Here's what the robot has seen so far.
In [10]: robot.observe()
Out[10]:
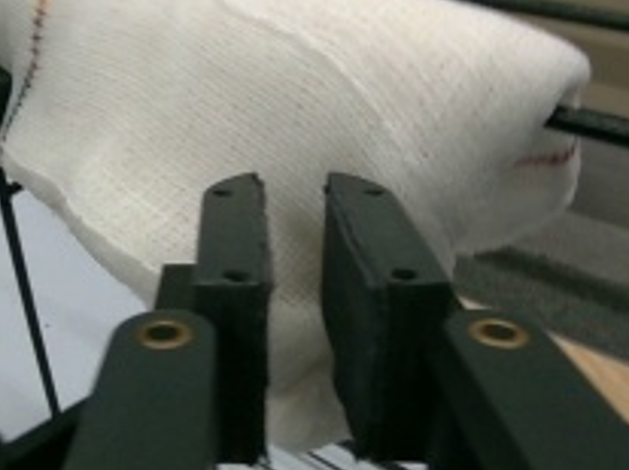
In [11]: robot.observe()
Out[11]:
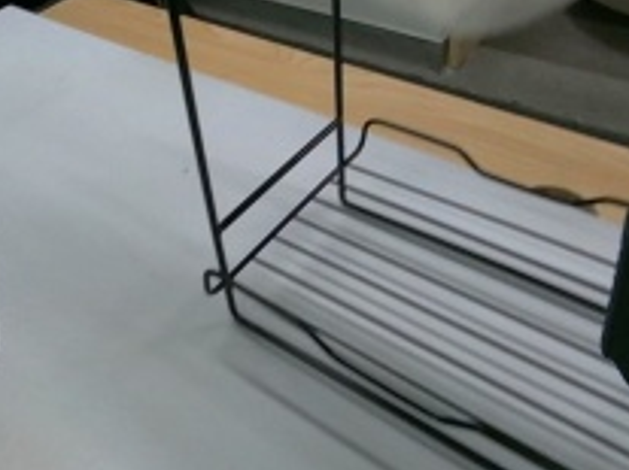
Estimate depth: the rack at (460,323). 13.6 inches
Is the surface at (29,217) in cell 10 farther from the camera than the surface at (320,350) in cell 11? Yes
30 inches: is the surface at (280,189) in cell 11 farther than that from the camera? No
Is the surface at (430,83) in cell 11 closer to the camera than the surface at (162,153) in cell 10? No
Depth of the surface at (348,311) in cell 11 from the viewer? 13.9 inches
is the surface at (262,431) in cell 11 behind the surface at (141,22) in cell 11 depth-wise No
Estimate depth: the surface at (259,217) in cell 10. 3.6 inches
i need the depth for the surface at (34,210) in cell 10 19.6 inches
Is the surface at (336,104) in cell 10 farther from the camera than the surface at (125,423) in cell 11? No
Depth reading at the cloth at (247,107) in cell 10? 4.8 inches
